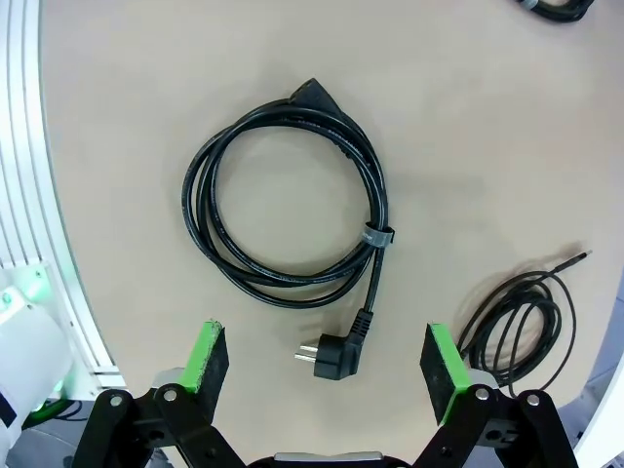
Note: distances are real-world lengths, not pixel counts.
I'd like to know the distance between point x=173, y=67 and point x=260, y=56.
6.2 cm
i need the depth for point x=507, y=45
22.7 cm
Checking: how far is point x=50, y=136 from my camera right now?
21.1 cm
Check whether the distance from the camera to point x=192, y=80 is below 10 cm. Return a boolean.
false
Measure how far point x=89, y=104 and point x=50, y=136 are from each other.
4.4 cm
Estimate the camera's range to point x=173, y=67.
21.1 cm
